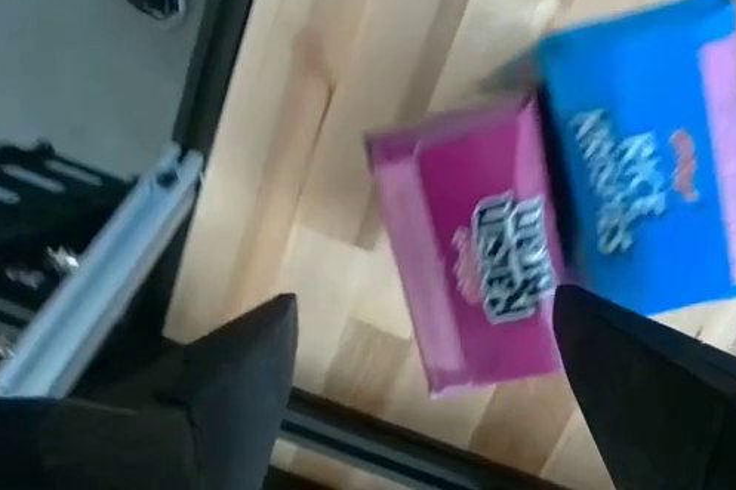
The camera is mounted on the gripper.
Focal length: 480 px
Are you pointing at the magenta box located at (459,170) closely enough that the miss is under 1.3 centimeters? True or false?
false

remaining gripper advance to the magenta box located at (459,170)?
roughly 1.3 centimeters

